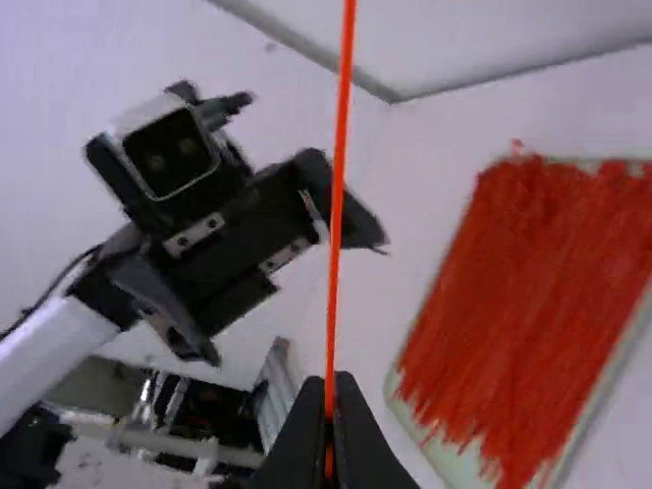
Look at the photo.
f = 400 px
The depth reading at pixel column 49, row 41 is 28.0 inches.
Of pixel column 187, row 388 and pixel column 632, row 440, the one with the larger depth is pixel column 187, row 388.
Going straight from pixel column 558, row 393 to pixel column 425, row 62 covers 22.6 inches.
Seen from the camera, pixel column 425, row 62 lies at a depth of 27.6 inches.
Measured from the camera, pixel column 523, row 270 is 17.0 inches away.
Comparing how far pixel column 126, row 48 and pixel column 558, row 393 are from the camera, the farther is pixel column 126, row 48.
